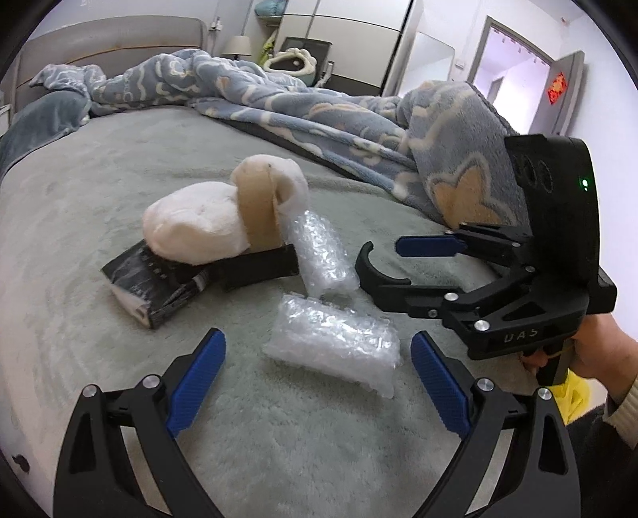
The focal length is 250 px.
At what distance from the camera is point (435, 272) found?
21.6 centimetres

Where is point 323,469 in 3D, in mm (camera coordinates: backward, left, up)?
(-83, -3, -95)

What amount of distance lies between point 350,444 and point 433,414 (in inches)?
2.16

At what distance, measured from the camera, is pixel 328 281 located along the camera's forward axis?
0.486 feet

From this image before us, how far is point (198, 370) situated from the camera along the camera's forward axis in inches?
3.29

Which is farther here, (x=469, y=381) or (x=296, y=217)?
(x=296, y=217)

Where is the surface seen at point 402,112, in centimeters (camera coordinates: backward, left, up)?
(-37.2, -15.8, 28.2)

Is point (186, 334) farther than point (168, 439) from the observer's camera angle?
Yes

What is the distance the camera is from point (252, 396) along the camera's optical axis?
105mm

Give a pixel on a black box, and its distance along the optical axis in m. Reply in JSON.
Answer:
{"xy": [160, 287], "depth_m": 0.120}

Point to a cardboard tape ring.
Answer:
[257, 215]

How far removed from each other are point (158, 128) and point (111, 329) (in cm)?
48.5

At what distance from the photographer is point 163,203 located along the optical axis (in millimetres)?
116

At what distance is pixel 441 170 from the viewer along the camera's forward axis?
0.866 ft

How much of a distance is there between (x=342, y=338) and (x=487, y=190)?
0.766ft

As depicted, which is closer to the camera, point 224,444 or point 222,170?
point 224,444

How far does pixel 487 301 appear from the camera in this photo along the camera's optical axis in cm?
10.7

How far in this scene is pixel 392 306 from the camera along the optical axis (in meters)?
0.14

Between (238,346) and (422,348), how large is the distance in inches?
3.72
